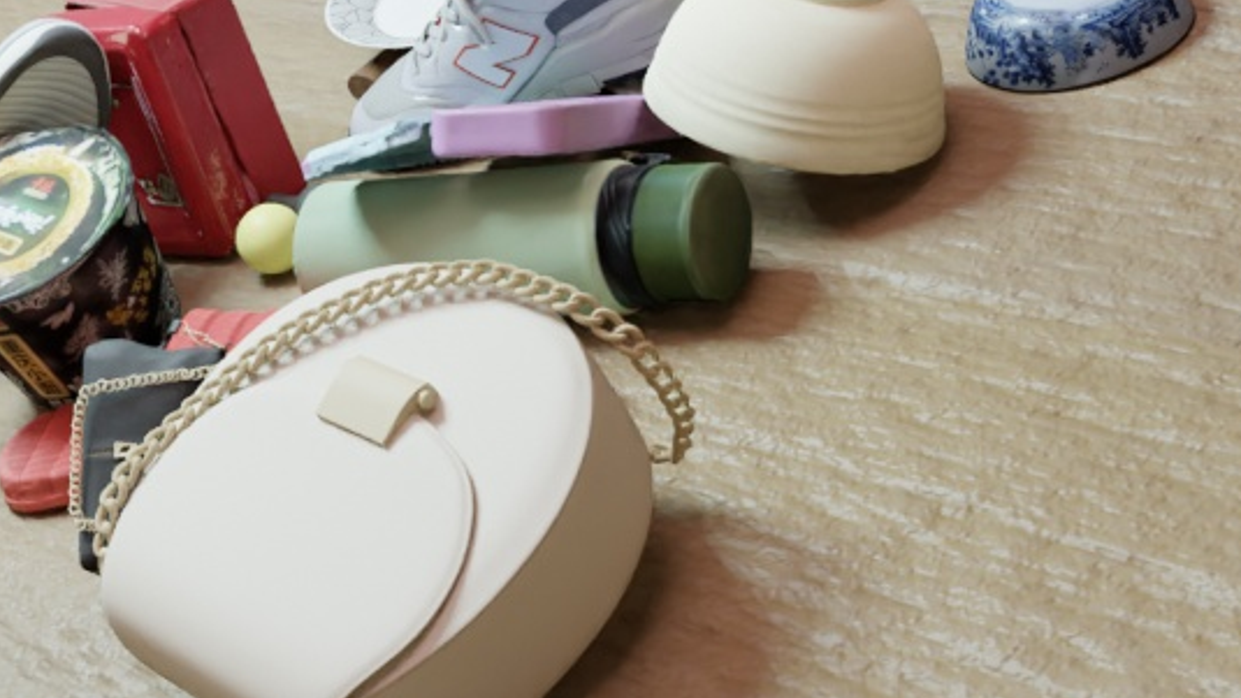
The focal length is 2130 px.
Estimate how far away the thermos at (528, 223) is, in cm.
105.9
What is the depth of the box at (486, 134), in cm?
110.8
